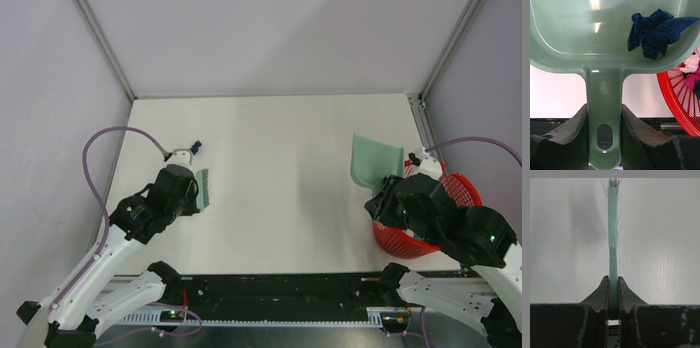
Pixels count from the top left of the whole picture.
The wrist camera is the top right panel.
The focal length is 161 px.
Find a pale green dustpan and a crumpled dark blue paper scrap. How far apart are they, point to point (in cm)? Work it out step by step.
Pale green dustpan: at (596, 27), depth ≈ 13.6 cm
Crumpled dark blue paper scrap: at (656, 29), depth ≈ 12.8 cm
Difference in the image plane ≈ 4.8 cm
Depth difference = 13.6 − 12.8 = 0.8 cm
Total distance = √(difference in the image plane² + depth difference²) = √(4.8² + 0.8²) = 4.9 cm
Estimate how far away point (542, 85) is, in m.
0.523
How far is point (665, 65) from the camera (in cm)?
11.3
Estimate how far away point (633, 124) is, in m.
0.095
